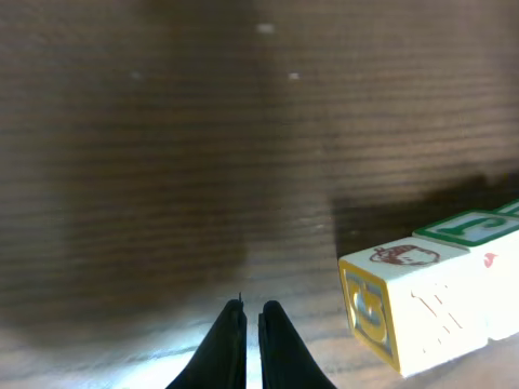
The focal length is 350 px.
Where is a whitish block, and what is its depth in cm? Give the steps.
Pixel: (410, 279)
Endpoints: (350, 323), (480, 284)
Size in the image = √((480 - 350)² + (323 - 284)²) = 136 px
Actual size ≈ 4.2 cm
Depth = focal length · actual size / size in the image = 350 · 4.2 / 136 = 10.8 cm
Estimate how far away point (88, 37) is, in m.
0.10
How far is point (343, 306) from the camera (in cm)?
12.7
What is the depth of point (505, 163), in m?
0.14
